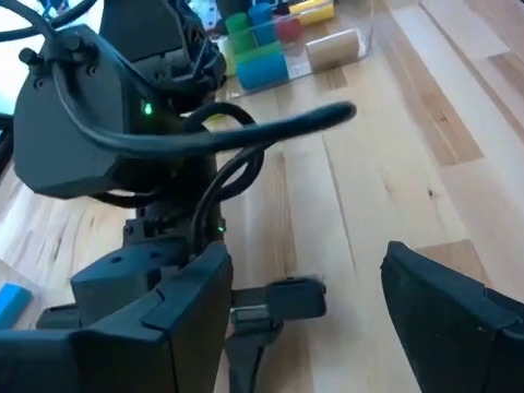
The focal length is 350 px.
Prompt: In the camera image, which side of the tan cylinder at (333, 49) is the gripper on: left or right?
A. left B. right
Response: A.

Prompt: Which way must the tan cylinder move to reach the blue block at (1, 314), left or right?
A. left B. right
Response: A.

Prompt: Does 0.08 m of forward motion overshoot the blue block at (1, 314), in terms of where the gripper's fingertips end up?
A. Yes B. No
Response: B.

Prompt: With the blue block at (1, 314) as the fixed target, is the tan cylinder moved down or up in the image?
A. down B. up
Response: A.

